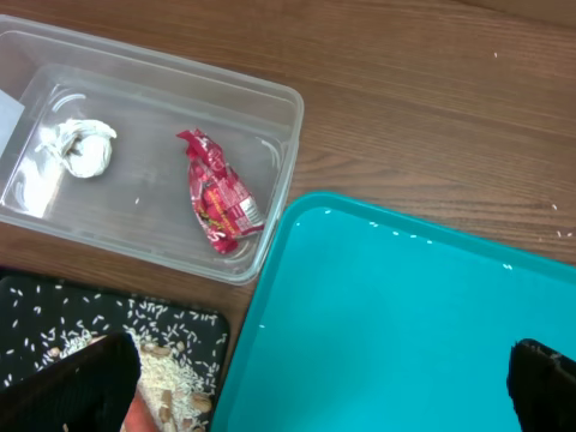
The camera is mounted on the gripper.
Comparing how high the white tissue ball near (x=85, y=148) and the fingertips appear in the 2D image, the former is higher.
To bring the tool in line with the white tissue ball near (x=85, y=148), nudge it left.
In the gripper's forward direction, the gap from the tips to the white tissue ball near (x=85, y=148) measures 32.9 centimeters.
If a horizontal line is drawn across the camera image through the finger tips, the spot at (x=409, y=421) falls below it.
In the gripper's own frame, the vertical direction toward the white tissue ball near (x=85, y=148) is down.
